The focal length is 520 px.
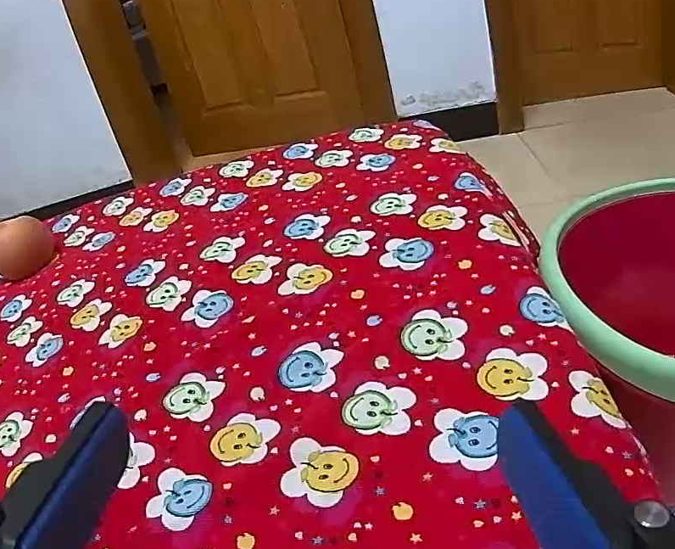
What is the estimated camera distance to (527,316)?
0.291 metres

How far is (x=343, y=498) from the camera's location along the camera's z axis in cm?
22.6

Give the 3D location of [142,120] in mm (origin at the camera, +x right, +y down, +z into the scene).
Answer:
(-707, -558, 1742)

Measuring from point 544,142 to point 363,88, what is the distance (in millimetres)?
638

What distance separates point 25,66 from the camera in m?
1.502

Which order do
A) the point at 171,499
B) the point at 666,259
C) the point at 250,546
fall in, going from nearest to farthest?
the point at 250,546 → the point at 171,499 → the point at 666,259

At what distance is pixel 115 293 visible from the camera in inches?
16.10

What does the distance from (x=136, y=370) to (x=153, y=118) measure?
1742mm

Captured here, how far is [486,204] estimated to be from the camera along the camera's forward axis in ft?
1.286

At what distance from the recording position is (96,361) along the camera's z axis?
1.121ft

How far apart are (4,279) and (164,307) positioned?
254mm

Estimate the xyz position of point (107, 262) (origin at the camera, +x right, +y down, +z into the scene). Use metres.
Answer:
(-0.216, -0.011, 0.456)

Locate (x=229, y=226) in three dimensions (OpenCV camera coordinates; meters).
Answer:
(-0.095, -0.043, 0.453)

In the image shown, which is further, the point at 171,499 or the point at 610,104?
the point at 610,104

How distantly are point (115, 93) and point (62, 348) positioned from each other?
59.76 inches

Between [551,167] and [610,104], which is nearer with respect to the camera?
[551,167]

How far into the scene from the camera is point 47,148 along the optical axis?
1704 millimetres

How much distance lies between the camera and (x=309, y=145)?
565 millimetres

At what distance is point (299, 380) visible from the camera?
11.55 inches

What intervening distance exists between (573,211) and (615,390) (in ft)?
0.550

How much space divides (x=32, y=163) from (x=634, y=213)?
1.989 m

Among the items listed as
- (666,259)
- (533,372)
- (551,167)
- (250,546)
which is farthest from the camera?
(551,167)

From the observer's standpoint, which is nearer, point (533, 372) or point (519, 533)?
point (519, 533)
